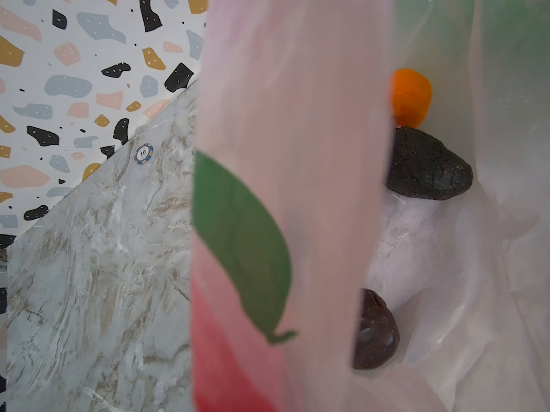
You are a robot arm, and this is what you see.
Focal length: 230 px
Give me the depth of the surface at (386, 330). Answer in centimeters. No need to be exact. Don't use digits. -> Seventeen centimetres
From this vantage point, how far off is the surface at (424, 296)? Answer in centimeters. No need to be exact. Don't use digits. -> Twenty-one centimetres
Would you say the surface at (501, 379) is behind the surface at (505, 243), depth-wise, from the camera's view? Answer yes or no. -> No
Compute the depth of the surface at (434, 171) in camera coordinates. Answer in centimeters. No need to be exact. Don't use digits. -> Twenty centimetres
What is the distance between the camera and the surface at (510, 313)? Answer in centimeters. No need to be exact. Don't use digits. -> Eighteen centimetres
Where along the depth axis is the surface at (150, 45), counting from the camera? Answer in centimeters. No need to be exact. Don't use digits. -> Forty-one centimetres
